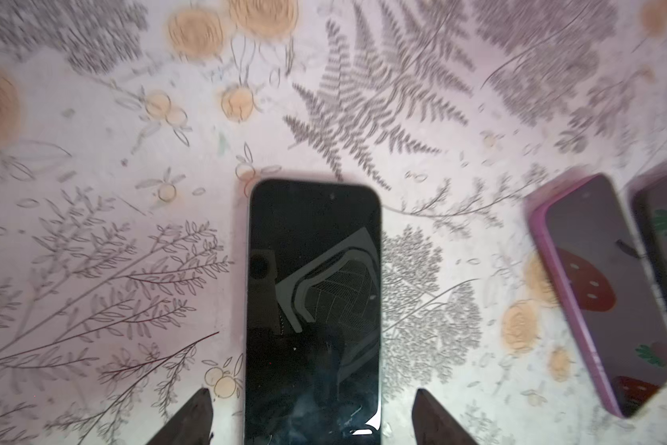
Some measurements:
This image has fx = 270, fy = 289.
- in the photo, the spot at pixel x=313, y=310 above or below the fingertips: above
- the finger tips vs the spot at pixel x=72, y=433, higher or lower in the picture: higher
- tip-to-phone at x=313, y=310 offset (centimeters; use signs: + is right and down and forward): -0.1, -0.3, 4.2
